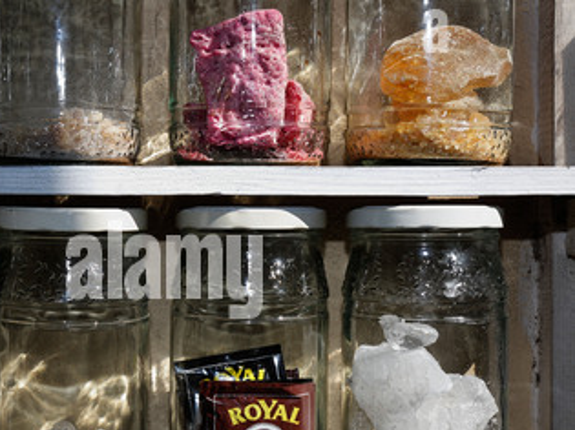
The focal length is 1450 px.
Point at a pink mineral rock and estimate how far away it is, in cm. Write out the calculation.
Position in the image: (243, 79)
Edges: (243, 146), (245, 13)
Size in pixels = √((245 − 243)² + (146 − 13)²) = 133 px
Physical size ≈ 6.9 cm
Depth = focal length × physical size ÷ size in pixels = 1450 × 6.9 ÷ 133 = 75.2 cm
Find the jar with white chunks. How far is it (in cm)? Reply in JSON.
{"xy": [424, 374], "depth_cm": 75.1}
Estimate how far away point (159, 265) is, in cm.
83.9
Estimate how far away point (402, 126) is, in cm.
74.9
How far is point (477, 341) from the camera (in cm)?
79.8
